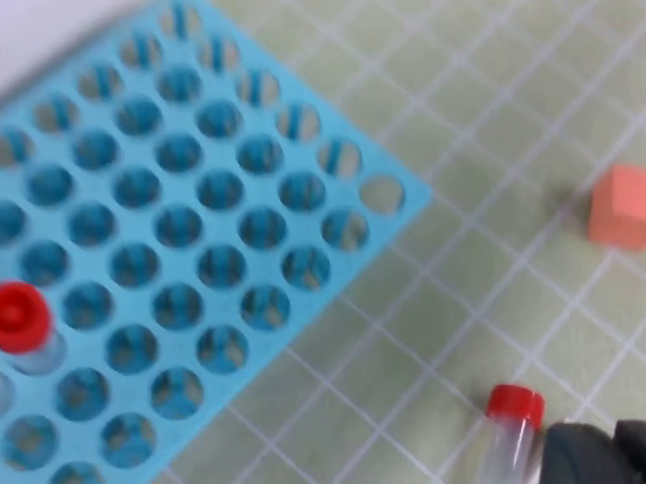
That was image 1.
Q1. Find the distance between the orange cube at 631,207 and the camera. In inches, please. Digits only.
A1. 19.9

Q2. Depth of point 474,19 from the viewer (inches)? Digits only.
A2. 24.4

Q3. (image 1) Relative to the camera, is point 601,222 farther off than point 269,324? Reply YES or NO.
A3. YES

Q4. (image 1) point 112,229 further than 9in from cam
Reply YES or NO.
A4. YES

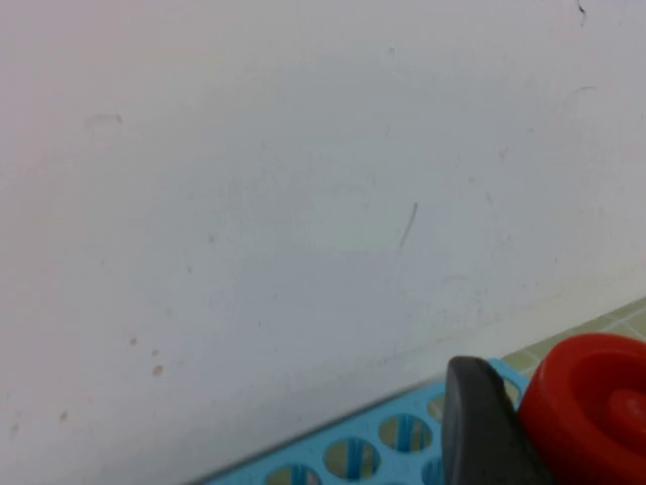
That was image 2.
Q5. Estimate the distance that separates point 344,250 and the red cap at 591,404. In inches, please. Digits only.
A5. 8.8

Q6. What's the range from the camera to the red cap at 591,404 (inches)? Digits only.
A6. 4.0

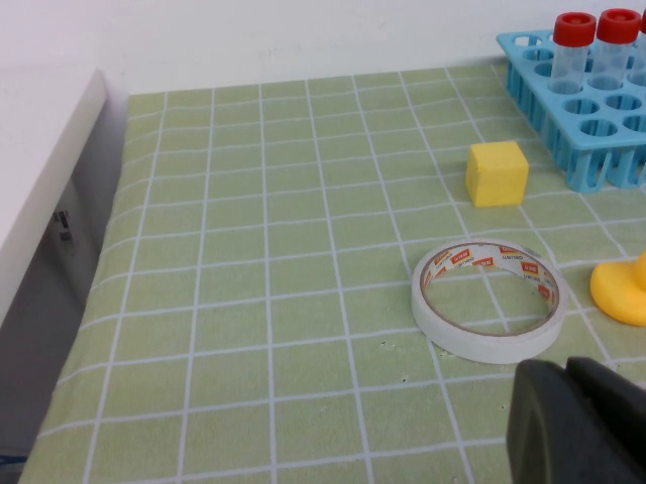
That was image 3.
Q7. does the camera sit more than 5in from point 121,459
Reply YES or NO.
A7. YES

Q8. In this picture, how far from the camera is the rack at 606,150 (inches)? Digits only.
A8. 17.7

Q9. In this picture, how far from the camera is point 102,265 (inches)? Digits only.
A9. 17.8

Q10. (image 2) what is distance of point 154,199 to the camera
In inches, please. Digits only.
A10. 10.0

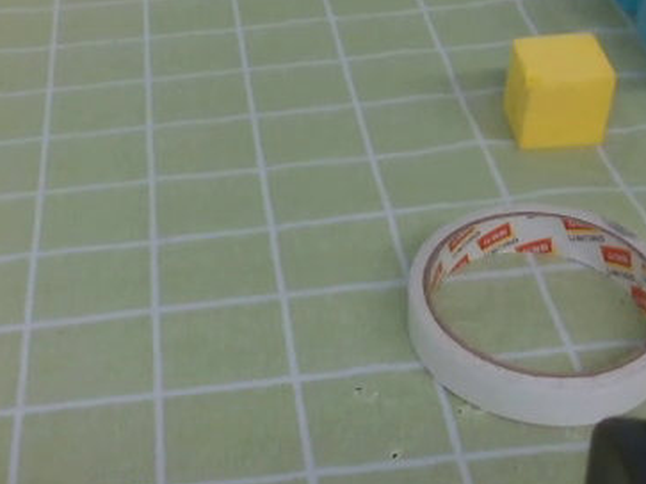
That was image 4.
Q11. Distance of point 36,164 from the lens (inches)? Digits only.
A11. 18.8

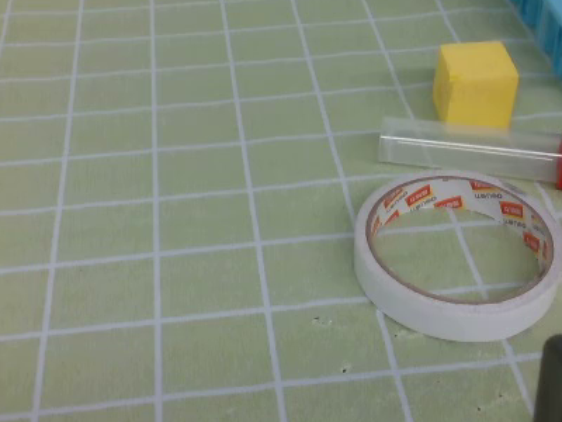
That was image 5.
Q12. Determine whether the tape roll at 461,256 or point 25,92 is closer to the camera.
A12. tape roll at 461,256

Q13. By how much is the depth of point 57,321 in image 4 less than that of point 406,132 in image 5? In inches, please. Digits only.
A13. 2.6

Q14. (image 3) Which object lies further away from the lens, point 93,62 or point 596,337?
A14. point 93,62

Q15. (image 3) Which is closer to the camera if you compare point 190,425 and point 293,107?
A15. point 190,425

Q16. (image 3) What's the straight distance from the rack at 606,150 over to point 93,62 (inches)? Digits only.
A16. 19.4

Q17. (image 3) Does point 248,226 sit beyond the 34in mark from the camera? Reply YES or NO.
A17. NO

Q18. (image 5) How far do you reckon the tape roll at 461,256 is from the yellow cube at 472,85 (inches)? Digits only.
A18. 4.1

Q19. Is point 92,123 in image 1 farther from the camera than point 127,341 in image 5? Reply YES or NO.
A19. YES

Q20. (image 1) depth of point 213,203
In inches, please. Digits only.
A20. 18.7

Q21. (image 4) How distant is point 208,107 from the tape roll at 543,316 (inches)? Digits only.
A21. 7.6

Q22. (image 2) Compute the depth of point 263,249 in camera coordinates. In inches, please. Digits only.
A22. 11.5

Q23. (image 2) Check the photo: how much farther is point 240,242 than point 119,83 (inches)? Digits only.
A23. 2.1

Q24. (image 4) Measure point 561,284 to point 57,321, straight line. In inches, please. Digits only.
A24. 7.5

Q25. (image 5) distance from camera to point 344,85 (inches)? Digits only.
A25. 20.1

